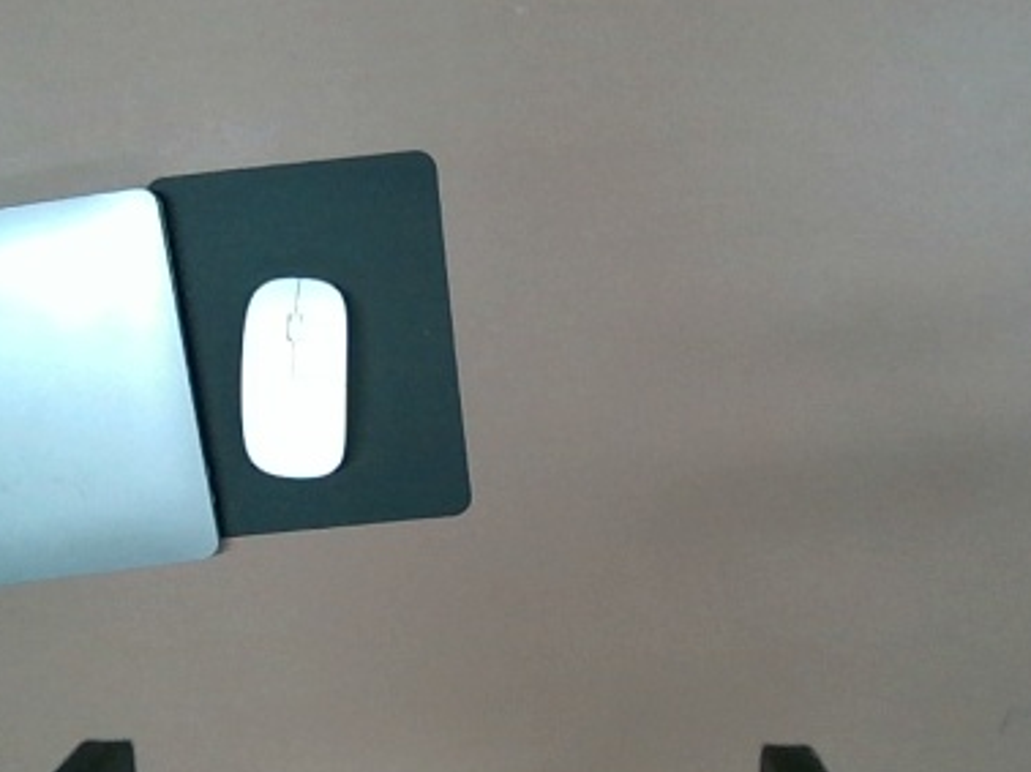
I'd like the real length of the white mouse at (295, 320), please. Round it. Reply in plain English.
Tip to tip, the white mouse at (295, 320) measures about 0.11 metres.
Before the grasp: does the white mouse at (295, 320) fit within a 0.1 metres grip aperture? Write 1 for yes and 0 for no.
1
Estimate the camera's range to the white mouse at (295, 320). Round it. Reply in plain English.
The white mouse at (295, 320) sits 0.58 metres from the camera.
